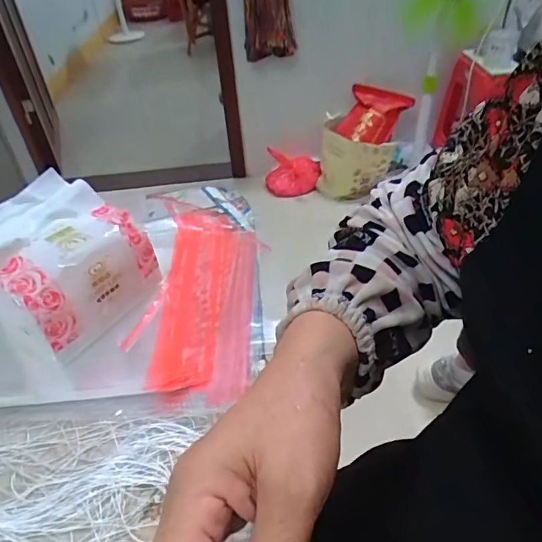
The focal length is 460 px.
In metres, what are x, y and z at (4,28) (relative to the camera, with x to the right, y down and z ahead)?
(-1.065, -0.969, 1.837)

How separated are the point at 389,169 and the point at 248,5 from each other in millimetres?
896

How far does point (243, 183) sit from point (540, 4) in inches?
57.11

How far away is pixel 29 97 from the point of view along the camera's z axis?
2.14 meters

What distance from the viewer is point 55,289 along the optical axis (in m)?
0.37

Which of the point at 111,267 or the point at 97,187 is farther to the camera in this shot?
the point at 97,187

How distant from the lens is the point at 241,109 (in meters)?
2.12

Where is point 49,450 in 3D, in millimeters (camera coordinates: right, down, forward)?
(-171, 138, 354)

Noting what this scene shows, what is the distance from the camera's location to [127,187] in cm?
218.8

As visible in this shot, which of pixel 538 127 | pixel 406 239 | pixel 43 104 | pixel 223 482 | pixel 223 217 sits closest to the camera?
pixel 223 482

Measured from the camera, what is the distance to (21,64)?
1.96 meters

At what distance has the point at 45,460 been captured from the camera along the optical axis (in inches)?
13.68

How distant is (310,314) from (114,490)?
192 mm

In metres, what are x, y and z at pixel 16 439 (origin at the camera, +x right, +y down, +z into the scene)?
(-0.201, 0.133, 0.363)

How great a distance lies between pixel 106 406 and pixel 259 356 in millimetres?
133

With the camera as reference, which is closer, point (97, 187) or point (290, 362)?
point (290, 362)

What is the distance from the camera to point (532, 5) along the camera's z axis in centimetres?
181.6

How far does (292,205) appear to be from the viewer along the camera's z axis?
80.83 inches

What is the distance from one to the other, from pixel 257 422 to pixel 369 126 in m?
1.97

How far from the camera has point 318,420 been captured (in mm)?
196

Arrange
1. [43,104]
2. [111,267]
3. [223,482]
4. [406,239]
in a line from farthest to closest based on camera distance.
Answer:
[43,104] → [111,267] → [406,239] → [223,482]

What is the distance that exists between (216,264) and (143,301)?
0.327 ft

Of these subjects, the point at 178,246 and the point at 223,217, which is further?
the point at 223,217
